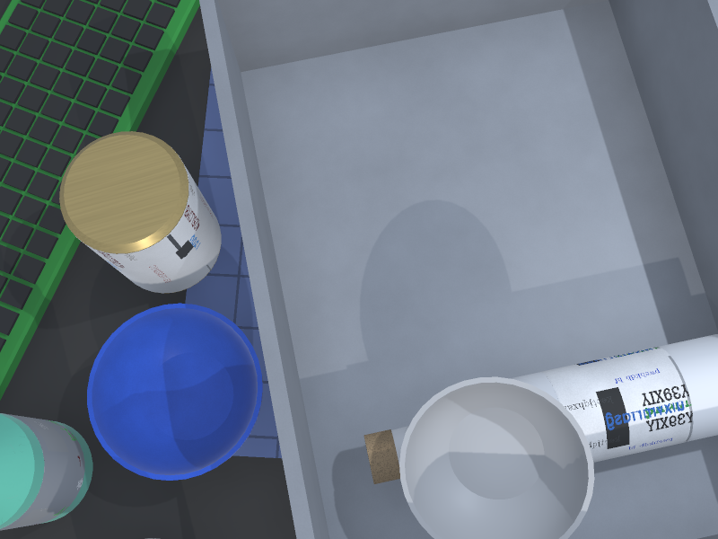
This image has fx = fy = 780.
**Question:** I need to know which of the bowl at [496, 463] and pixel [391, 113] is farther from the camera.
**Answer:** pixel [391, 113]

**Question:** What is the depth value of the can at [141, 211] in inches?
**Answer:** approximately 17.2 inches

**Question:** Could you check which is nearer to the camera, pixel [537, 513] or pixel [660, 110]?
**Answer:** pixel [537, 513]

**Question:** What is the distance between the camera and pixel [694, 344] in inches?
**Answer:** approximately 18.7 inches

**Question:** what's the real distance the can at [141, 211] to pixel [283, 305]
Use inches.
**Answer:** approximately 4.6 inches

